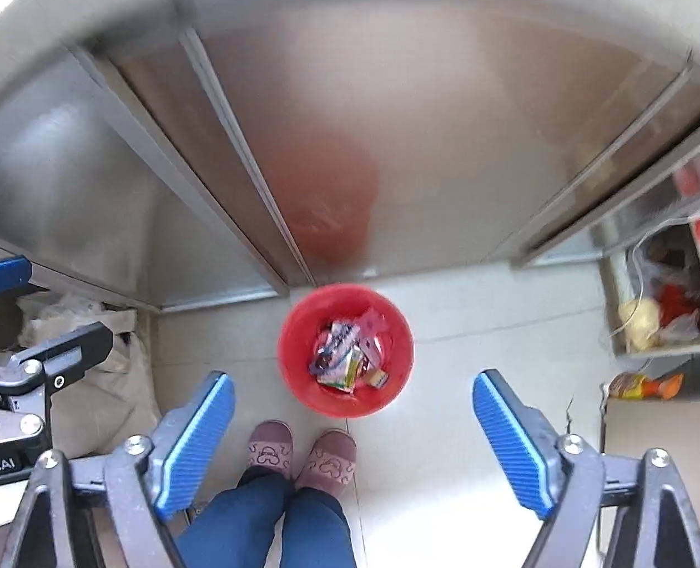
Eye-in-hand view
Pixel 572,214 sits 0.46 meters from the camera.
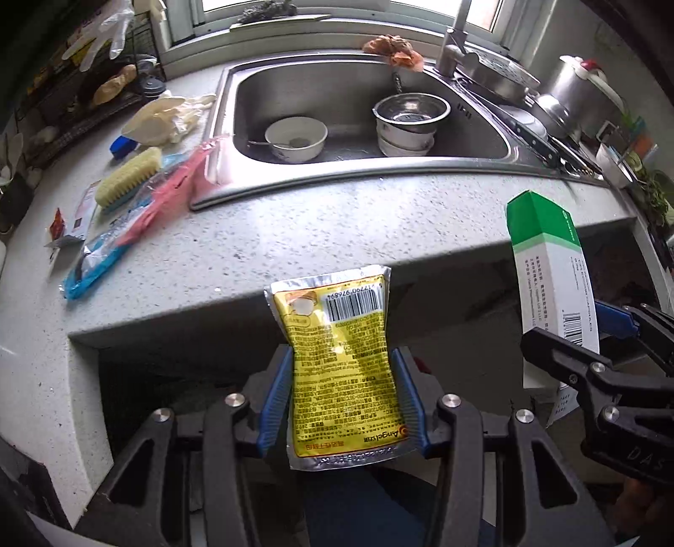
Pixel 330,416 sits 0.09 meters from the camera.
